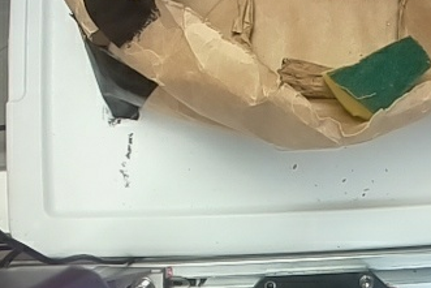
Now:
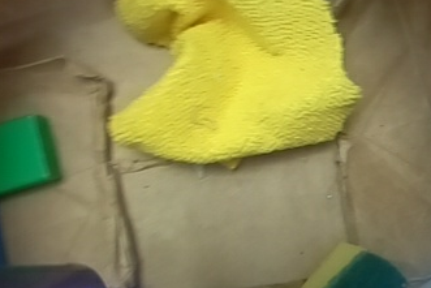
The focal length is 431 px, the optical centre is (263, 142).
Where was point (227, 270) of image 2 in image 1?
[308, 51]
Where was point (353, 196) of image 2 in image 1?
[406, 22]
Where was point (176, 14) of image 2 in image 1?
out of view
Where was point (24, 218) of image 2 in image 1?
out of view
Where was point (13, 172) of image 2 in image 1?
out of view
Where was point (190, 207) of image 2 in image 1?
[294, 5]
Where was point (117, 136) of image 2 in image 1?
out of view
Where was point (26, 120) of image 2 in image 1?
out of view
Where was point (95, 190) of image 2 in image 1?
out of view
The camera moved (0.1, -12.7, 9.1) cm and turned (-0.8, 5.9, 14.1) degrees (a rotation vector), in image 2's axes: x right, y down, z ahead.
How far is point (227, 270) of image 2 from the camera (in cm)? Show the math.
Same point in image 1: (308, 51)
Lens distortion: small
Without the rotation = (308, 51) rotated by (0.8, -5.9, -14.1) degrees = (240, 42)
Shift in y = 42 − 270 = -228 px
Pixels from centre = 42 − 142 = -100 px
Depth = (focal length × move down − pixels from centre × move ahead) ÷ shift = (431 × (-12.7) − (-100) × 9.1) ÷ (-228) = (-5473.7 − (-910)) ÷ (-228) = -4563.7 ÷ (-228) = 20.0 cm
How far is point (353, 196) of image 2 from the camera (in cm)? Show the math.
Same point in image 1: (406, 22)
Lens distortion: small
Without the rotation = (406, 22) rotated by (0.8, -5.9, -14.1) degrees = (326, -7)
Shift in y = -7 − 196 = -203 px
Pixels from centre = -7 − 142 = -149 px
Depth = (focal length × move down − pixels from centre × move ahead) ÷ shift = (431 × (-12.7) − (-149) × 9.1) ÷ (-203) = (-5473.7 − (-1355.9)) ÷ (-203) = -4117.8 ÷ (-203) = 20.3 cm
